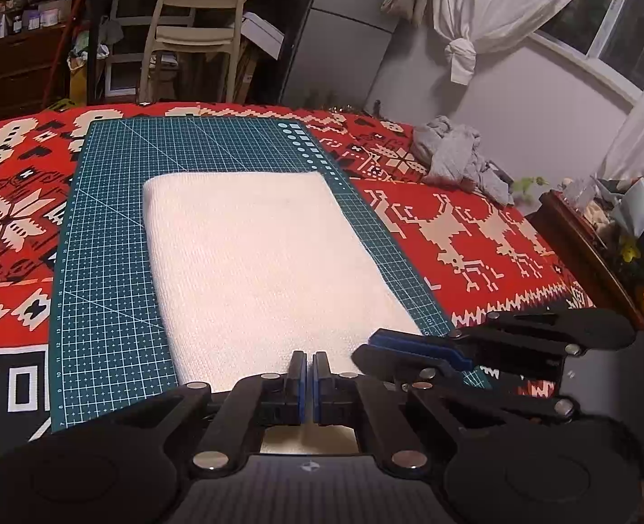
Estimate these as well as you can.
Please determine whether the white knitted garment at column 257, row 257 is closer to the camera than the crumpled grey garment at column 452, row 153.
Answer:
yes
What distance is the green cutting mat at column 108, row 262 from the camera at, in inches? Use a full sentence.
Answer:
The z-distance from the camera to the green cutting mat at column 108, row 262 is 8.2 inches.
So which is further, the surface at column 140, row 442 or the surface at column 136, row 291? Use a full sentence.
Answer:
Of the surface at column 140, row 442 and the surface at column 136, row 291, the camera is farther from the surface at column 136, row 291.
